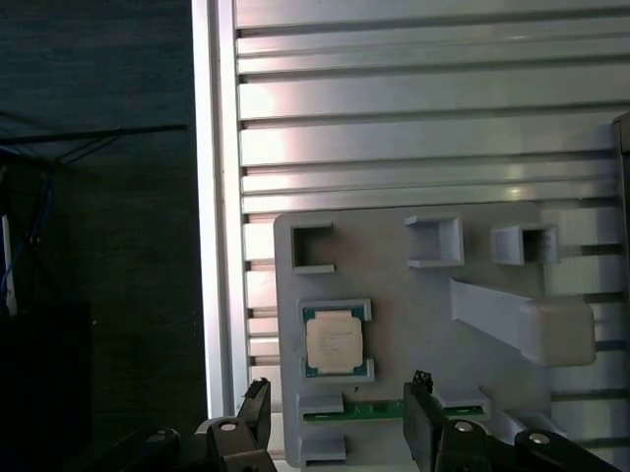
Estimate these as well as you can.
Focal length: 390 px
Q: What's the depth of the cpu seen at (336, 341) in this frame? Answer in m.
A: 0.303
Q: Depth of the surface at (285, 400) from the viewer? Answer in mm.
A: 319
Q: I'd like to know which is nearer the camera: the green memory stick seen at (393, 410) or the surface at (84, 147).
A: green memory stick seen at (393, 410)
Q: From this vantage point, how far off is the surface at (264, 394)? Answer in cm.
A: 14.0
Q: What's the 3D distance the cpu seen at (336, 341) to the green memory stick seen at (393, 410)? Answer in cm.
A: 6.9
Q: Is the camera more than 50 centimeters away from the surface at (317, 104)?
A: no
